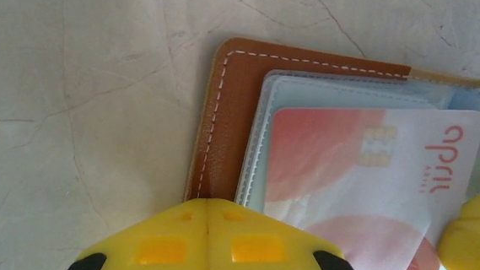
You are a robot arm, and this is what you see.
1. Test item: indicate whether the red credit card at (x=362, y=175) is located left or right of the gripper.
right
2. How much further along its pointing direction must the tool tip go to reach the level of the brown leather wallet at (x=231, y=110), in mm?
5
